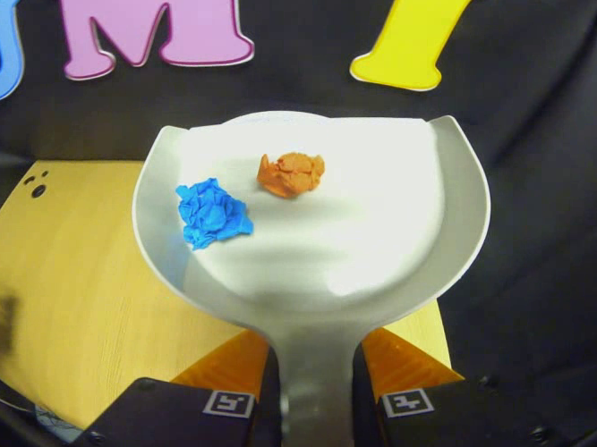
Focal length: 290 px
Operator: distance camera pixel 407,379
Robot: 8.3 cm
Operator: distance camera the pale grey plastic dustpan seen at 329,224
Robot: 16.7 cm
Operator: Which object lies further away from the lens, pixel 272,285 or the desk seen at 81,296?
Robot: the desk seen at 81,296
